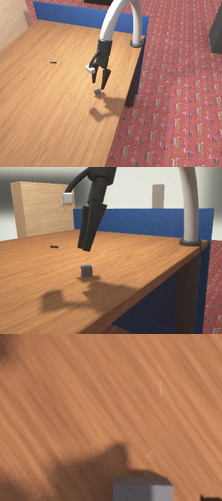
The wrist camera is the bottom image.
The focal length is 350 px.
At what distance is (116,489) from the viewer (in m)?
0.153

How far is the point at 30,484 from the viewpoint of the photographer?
18.1cm

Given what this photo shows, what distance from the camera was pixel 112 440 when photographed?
0.589 feet

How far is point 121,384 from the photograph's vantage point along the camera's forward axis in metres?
0.180

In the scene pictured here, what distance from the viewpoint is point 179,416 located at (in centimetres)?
17.8

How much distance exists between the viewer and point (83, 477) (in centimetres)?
18.0

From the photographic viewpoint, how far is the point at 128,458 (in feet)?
0.586
